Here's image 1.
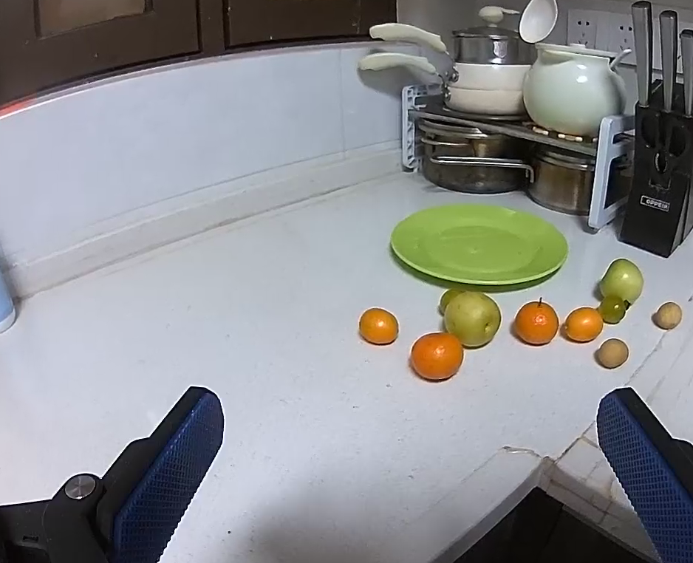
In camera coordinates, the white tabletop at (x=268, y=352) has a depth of 42 centimetres.
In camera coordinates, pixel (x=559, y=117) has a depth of 55 centimetres.
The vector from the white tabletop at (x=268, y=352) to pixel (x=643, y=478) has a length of 37 centimetres.
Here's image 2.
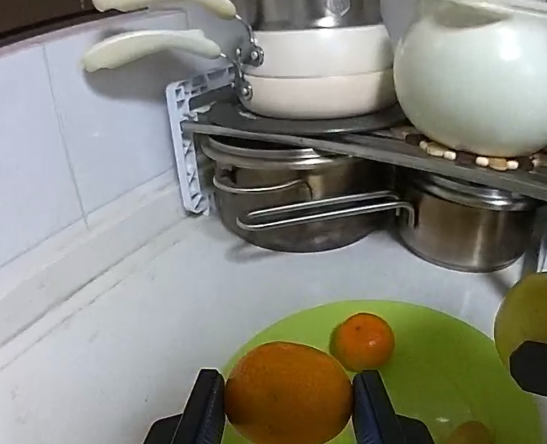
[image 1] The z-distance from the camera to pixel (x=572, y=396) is 33 centimetres.
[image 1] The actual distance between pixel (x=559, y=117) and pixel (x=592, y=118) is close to 5 centimetres.
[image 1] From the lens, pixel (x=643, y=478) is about 7 centimetres away.
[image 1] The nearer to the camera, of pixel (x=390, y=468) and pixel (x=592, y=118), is pixel (x=390, y=468).
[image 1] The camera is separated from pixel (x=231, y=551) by 24 centimetres.
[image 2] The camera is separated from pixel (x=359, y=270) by 42 centimetres.
